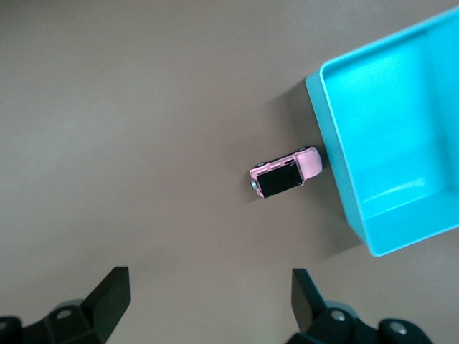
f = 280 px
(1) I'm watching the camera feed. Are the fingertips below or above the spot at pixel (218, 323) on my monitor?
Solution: above
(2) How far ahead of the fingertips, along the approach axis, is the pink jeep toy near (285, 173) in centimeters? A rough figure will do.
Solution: 31 cm
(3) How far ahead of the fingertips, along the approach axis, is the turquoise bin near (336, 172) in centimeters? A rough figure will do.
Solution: 33 cm
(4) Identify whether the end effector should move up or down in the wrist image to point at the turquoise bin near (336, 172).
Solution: up
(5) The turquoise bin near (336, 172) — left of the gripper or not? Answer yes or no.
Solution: no
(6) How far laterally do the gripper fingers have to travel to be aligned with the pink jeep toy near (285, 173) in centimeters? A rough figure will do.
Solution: 11 cm to the right
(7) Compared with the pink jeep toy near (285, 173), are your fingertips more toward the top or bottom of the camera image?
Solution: bottom
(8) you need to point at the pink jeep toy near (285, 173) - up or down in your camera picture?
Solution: up
